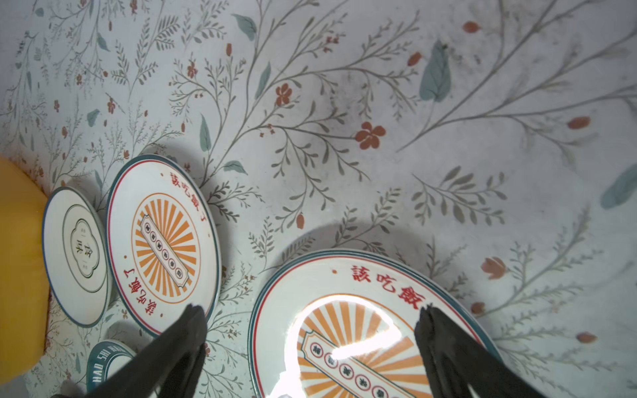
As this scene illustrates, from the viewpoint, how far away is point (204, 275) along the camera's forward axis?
21.6cm

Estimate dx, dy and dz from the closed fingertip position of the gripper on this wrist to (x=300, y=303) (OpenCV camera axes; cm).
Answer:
(-1.1, 3.0, 8.0)

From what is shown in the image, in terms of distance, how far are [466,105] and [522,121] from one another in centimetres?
2.8

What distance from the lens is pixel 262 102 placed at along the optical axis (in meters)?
0.183

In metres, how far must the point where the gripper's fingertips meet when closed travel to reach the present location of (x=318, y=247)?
0.080

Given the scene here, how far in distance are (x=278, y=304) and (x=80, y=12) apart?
413 millimetres

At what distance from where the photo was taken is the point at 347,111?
0.512ft

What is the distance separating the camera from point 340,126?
159 millimetres

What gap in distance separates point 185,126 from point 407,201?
0.705 ft

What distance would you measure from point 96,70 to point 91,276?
25.7 cm

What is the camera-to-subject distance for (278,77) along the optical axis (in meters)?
0.175

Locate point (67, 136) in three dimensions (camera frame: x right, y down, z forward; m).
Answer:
(-0.357, -0.076, 0.318)

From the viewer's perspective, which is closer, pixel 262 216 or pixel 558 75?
pixel 558 75

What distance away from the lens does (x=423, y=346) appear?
96 millimetres

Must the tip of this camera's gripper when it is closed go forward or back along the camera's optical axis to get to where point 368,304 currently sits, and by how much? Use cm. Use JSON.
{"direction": "forward", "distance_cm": 6.0}

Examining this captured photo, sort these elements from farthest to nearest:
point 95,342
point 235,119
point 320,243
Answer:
point 95,342 → point 235,119 → point 320,243

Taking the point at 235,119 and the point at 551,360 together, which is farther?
the point at 235,119

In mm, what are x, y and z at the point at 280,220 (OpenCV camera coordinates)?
(-30, 21, 184)

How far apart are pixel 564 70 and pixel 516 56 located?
22mm

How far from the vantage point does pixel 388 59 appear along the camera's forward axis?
14.3cm

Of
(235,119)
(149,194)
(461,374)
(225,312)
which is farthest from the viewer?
(149,194)

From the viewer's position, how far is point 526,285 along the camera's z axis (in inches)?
4.85

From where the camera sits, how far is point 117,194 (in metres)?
0.249

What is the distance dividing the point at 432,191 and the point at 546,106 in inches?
2.63

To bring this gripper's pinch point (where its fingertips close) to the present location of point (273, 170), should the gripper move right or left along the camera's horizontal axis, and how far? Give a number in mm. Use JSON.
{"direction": "left", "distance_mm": 34}

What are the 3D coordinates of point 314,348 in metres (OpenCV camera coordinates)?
(-0.002, 0.114, 0.175)
